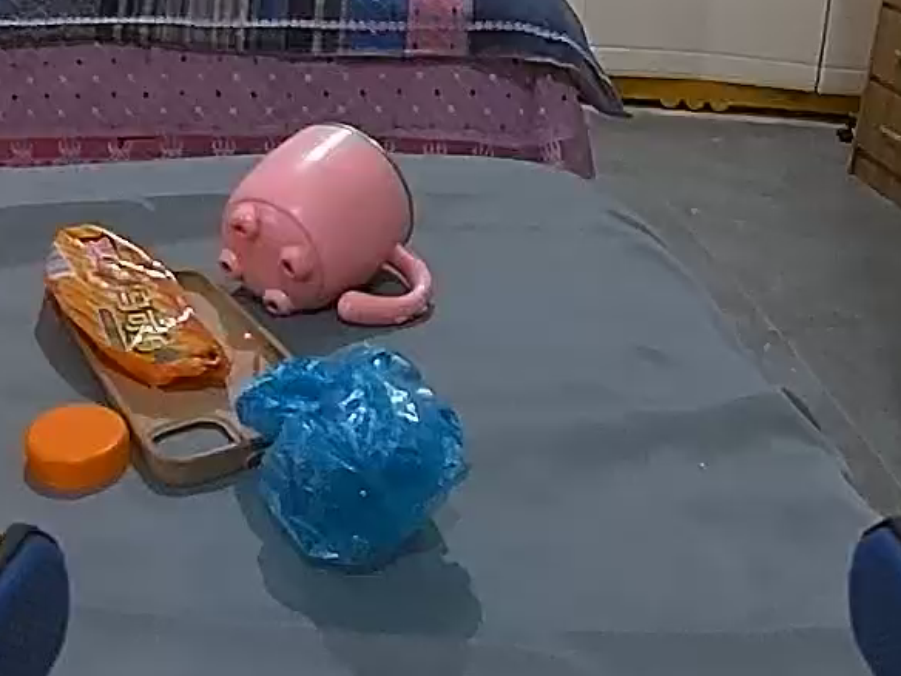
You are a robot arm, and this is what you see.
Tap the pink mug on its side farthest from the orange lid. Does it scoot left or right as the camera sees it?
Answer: left
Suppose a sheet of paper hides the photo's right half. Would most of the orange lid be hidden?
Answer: no
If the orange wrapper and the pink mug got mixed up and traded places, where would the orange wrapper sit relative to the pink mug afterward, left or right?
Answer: right
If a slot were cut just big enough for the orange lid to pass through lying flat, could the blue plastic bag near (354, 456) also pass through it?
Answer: no
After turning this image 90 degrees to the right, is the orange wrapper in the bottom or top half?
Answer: top
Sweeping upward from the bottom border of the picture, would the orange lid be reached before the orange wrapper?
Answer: yes
